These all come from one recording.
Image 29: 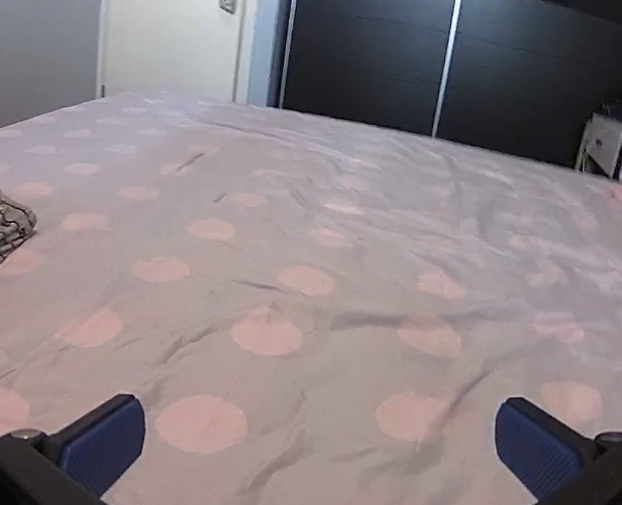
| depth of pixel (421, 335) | 60.0 centimetres |
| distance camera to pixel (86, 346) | 49.6 centimetres |
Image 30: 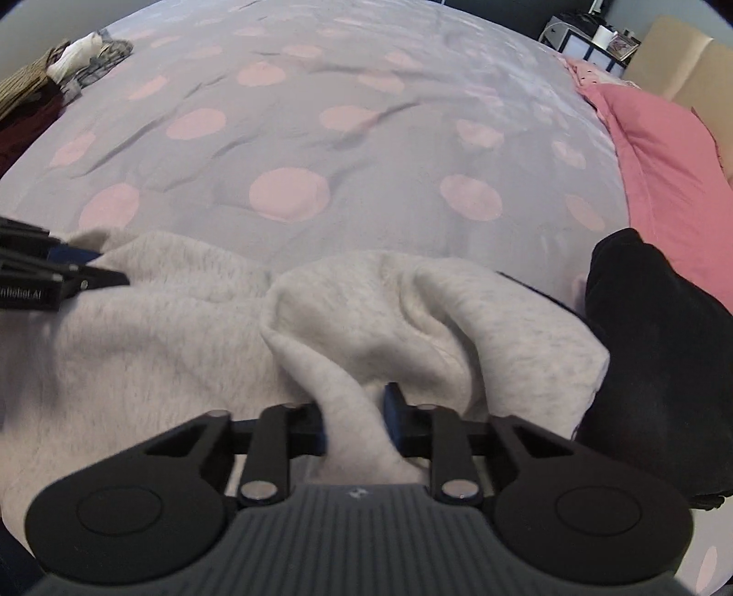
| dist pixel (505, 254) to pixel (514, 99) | 42.0 centimetres |
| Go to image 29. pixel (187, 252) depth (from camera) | 71.7 centimetres |
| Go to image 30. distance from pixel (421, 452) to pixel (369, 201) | 26.2 centimetres |
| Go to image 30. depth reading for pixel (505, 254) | 31.2 centimetres |
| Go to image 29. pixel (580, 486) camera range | 7.0 centimetres |
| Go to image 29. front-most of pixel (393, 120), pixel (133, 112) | Pixel (133, 112) |
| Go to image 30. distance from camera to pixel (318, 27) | 55.6 centimetres |
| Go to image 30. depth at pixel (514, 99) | 51.1 centimetres |
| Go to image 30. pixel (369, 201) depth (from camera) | 31.0 centimetres |
